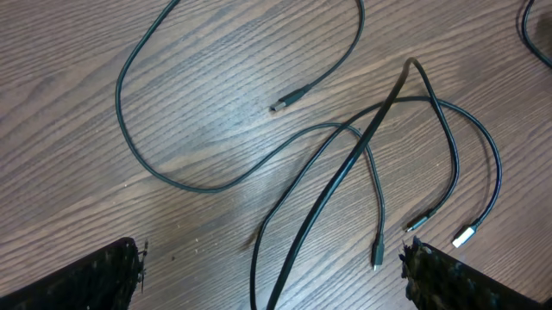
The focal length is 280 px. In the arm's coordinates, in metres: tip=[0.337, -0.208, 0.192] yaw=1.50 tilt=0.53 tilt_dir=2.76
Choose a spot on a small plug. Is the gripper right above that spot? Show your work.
Small plug: at (378, 246)
Going straight down, the gripper lands at: (240, 196)
Gap right in the picture ≈ 0.152 m
Gap up in the picture ≈ -0.055 m
Picture right, in the arm's axes = (cos(yaw), sin(yaw)) = (cos(1.50), sin(1.50)) = (0.071, 0.997)
Picture up, in the arm's axes = (-sin(yaw), cos(yaw)) = (-0.997, 0.071)
Move = gap right * picture right + gap up * picture up = 0.152 * (0.071, 0.997) + (-0.055) * (-0.997, 0.071) = (0.066, 0.148) m
Goal = tip + move = (0.337, -0.208) + (0.066, 0.148) = (0.403, -0.060) m
Distance to move = sqrt(0.066^2 + 0.148^2) = 0.162 m
Lined up (within 0.02 m)? 0.162 >= 0.02, so no
